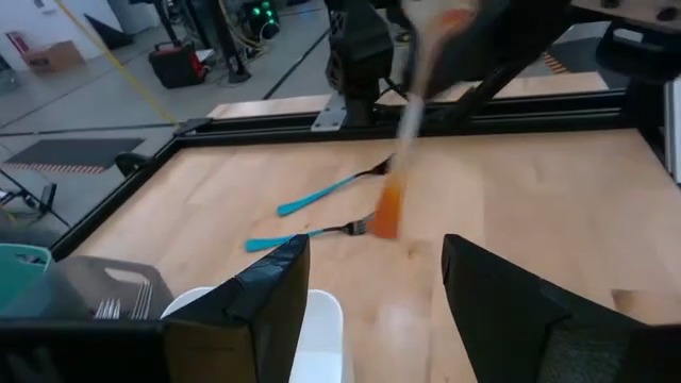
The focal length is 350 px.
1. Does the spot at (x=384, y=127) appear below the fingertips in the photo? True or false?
False
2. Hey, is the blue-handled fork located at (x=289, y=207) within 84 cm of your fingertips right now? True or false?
True
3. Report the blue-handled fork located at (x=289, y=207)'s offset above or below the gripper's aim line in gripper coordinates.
112 mm down
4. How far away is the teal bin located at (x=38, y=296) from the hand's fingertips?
376 mm
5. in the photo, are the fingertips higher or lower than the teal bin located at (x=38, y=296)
Higher
